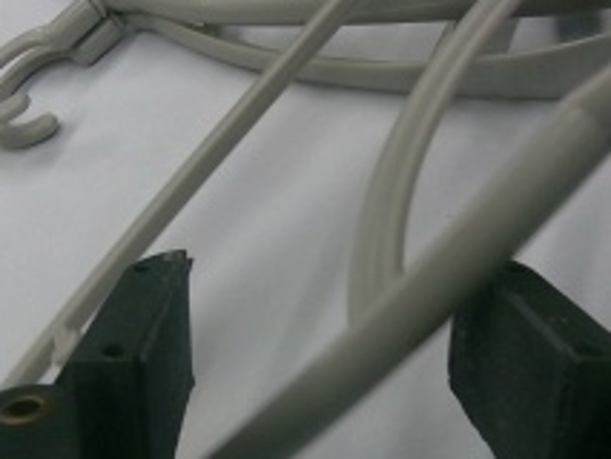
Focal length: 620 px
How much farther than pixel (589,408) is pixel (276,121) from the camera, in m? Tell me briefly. 0.161 m more distance.
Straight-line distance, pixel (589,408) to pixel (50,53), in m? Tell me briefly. Looks like 0.287 m.
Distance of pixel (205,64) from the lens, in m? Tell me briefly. About 0.266 m.
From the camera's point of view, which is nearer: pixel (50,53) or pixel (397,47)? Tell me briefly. Pixel (397,47) is nearer.
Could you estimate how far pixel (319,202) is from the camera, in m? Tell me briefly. About 0.207 m.
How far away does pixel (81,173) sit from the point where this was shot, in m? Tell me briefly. Roughly 0.252 m.
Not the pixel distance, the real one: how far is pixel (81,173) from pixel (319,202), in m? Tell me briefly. roughly 0.107 m
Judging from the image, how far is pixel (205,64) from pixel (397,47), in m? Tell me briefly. About 0.082 m, straight-line.
